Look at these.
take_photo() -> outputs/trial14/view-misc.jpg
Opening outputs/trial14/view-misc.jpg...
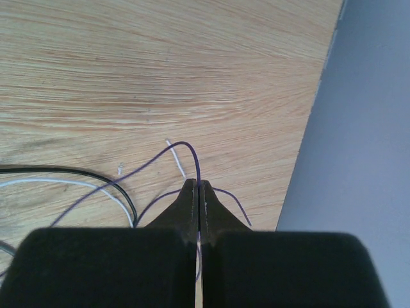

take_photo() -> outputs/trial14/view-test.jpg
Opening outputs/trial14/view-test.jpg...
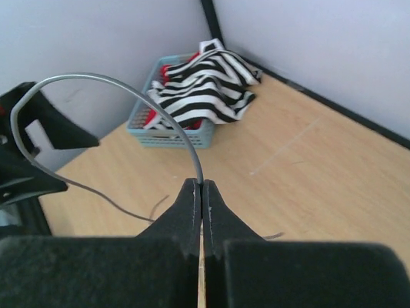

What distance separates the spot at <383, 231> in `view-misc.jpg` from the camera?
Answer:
325 mm
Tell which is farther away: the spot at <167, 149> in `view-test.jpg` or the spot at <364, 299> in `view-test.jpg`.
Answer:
the spot at <167, 149> in `view-test.jpg`
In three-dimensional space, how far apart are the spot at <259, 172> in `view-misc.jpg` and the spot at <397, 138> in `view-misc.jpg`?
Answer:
173 mm
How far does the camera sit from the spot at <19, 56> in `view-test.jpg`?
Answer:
698 mm
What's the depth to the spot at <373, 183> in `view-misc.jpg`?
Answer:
326 mm
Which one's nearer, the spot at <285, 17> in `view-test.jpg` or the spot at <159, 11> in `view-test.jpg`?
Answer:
the spot at <285, 17> in `view-test.jpg`
